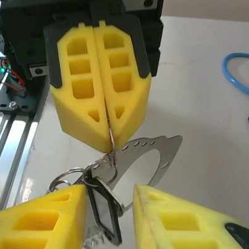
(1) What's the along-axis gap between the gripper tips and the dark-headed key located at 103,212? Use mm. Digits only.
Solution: 21
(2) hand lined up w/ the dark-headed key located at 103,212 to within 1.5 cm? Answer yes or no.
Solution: No.
